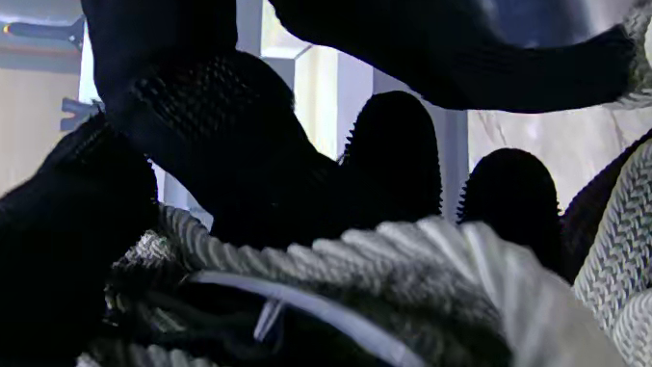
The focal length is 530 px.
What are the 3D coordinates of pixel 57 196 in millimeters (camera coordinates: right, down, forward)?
(-42, 2, 77)

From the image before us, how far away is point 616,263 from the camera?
0.669 feet

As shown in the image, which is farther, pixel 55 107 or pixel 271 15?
pixel 271 15

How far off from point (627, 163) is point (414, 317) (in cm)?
16.4

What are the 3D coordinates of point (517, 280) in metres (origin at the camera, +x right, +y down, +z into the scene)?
(0.025, 0.013, 0.075)

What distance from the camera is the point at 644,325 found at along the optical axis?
20.6cm

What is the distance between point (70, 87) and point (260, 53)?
0.162 metres

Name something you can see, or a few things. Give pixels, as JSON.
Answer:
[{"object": "beige woven belt", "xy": [550, 344]}]

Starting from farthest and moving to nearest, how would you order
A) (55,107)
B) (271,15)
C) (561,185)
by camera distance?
(271,15)
(55,107)
(561,185)

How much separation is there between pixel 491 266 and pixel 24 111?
42.2cm

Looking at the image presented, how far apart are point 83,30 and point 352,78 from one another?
23.3cm

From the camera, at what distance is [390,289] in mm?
82

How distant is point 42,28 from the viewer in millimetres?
411

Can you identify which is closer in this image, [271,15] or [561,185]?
[561,185]

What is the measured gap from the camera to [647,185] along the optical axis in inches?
7.86

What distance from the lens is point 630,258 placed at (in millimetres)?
202

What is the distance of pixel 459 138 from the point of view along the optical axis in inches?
19.01

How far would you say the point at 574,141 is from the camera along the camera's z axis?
1.040 feet
